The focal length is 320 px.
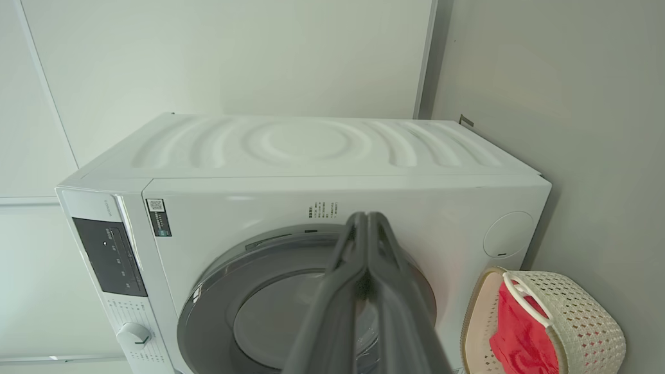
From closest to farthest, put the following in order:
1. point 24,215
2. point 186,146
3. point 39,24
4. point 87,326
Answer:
point 186,146 < point 39,24 < point 24,215 < point 87,326

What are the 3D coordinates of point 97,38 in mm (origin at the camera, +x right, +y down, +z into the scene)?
(-613, -387, 876)

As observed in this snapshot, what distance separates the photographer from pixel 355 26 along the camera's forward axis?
934 mm

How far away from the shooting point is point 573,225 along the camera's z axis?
0.53 metres

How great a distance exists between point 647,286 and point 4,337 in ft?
6.79

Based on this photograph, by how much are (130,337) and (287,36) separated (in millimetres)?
810

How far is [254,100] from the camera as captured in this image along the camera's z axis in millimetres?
989

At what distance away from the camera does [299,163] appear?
1.877ft

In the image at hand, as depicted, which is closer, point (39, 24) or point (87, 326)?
point (39, 24)

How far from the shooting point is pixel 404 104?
3.456ft

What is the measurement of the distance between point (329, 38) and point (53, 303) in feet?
4.67

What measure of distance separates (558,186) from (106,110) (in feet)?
3.81

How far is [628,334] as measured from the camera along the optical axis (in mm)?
402

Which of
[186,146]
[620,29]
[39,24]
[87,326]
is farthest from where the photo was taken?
[87,326]

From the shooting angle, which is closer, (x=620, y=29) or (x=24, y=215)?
(x=620, y=29)

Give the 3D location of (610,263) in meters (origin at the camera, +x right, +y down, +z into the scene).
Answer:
(0.435, 0.117, 0.447)

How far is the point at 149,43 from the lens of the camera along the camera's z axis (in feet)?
2.94

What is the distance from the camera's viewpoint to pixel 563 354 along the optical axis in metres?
0.39

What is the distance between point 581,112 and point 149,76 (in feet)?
3.39

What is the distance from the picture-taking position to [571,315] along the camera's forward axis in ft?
1.39

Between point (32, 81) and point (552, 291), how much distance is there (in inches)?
52.38

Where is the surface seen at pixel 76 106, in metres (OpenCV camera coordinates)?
(-0.725, -0.225, 0.939)

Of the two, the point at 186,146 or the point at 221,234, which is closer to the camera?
the point at 221,234
